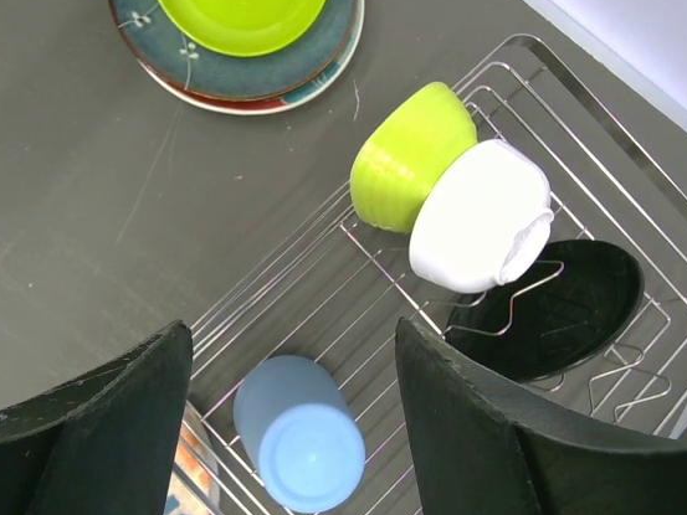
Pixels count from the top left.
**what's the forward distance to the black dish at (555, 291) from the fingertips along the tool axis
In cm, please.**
15.0 cm

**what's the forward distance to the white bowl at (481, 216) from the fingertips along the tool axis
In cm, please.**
13.5 cm

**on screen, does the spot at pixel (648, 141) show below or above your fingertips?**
Above

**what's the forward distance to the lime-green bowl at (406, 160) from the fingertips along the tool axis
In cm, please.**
16.8 cm

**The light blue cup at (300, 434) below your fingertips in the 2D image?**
Yes

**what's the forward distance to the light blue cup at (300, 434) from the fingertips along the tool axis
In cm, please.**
2.0 cm

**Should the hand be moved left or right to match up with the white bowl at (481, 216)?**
Right

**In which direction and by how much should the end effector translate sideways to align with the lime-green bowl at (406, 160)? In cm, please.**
Right: 6.8 cm

